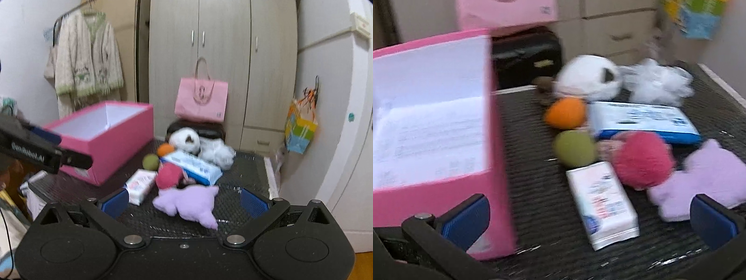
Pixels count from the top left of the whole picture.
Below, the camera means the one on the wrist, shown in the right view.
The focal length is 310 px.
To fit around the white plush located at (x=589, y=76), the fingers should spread 8.5 cm.
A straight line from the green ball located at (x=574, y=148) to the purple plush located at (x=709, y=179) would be 13.8 cm long.
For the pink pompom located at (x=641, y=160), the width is 6.1 cm.
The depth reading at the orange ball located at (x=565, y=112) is 37.9 cm.
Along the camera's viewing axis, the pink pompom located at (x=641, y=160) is 29.5 cm out.
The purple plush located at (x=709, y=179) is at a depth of 27.5 cm.
